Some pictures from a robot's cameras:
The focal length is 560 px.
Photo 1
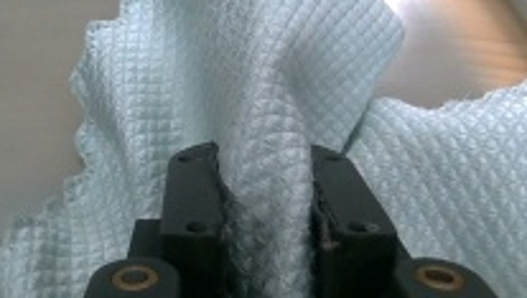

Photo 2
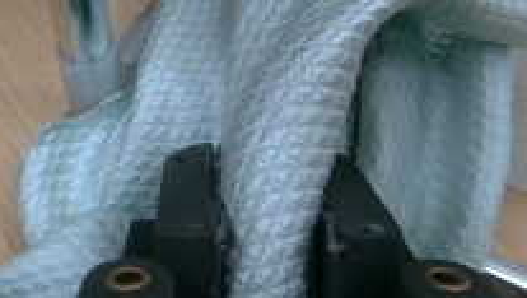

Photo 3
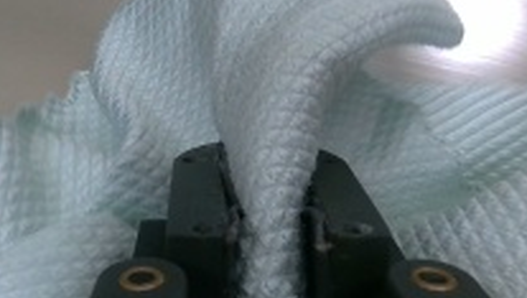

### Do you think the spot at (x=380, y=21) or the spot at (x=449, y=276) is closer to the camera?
The spot at (x=449, y=276).

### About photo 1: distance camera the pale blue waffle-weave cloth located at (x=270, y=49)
98 millimetres.

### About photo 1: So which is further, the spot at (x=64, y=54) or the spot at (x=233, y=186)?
The spot at (x=64, y=54).

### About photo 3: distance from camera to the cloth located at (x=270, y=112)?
89 millimetres.

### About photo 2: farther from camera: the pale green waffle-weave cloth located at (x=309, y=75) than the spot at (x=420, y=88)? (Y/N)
N.

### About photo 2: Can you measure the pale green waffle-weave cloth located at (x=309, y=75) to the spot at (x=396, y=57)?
26 millimetres.

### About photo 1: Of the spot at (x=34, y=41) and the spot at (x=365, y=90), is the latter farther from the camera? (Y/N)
N.

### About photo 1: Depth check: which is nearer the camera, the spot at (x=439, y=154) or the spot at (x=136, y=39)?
The spot at (x=439, y=154).

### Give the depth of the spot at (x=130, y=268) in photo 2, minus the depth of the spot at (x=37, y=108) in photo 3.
-54 millimetres.

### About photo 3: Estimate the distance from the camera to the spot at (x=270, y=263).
82 millimetres.

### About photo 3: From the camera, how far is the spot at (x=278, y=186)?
86 millimetres.

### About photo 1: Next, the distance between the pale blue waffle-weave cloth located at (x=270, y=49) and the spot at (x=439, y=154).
38 millimetres.

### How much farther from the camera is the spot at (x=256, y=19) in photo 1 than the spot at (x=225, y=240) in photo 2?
23 millimetres.

